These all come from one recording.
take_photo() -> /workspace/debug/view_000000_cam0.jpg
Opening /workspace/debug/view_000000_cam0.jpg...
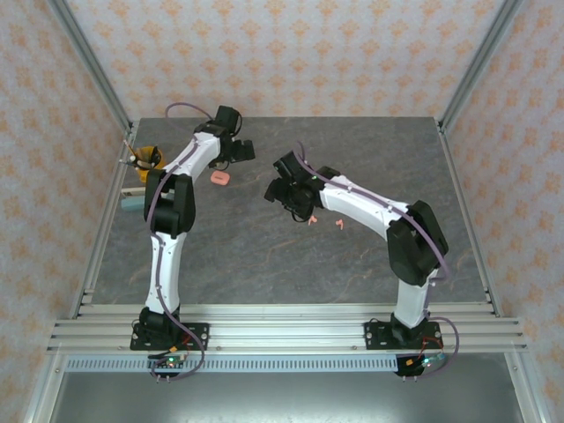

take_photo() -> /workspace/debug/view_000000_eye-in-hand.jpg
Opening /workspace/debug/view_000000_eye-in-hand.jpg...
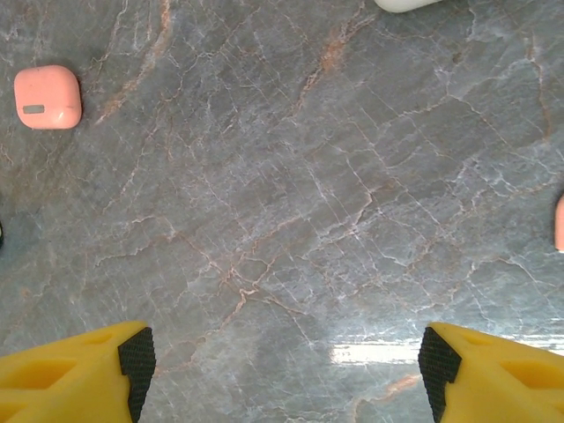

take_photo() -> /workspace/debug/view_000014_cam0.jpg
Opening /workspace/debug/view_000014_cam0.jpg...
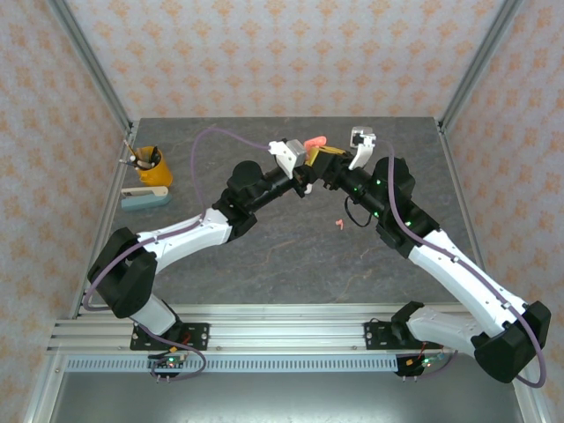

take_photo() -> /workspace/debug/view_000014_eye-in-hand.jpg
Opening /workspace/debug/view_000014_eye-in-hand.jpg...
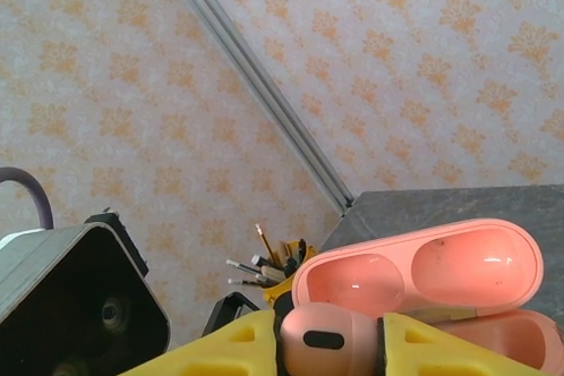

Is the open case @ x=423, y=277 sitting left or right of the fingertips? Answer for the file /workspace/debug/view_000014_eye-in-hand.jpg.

right

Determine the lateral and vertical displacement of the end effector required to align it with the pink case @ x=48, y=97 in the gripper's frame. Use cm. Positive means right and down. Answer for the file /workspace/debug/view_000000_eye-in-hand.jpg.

(-17.0, -3.7)

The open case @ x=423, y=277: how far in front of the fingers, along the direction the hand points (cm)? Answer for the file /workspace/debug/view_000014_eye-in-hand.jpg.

1.9

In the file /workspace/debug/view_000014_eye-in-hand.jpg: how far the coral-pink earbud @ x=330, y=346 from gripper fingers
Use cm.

1.4

